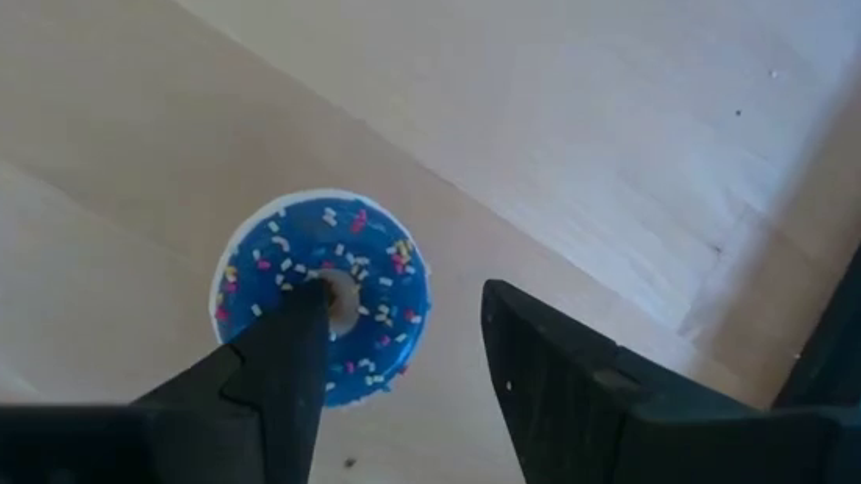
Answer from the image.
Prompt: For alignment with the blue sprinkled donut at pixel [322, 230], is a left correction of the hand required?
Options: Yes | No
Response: Yes

